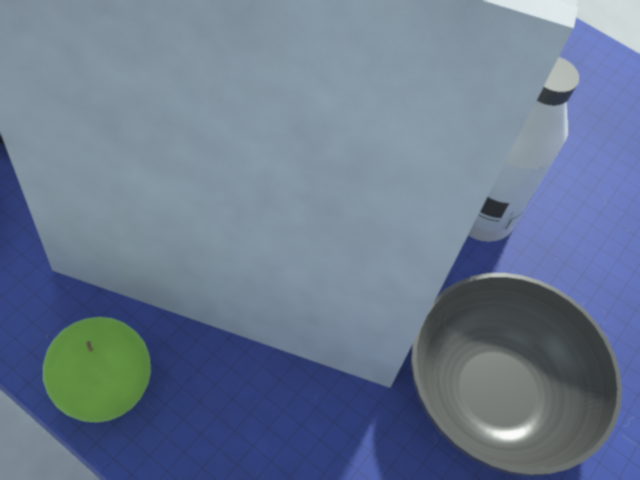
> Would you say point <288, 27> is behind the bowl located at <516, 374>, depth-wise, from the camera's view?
no
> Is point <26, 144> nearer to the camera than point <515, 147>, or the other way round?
Point <26, 144> is closest.
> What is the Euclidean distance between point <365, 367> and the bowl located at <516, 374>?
They're about 11.0 cm apart.
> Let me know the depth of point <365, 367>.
Looks like 51.7 cm.
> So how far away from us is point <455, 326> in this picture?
54.5 cm, roughly.
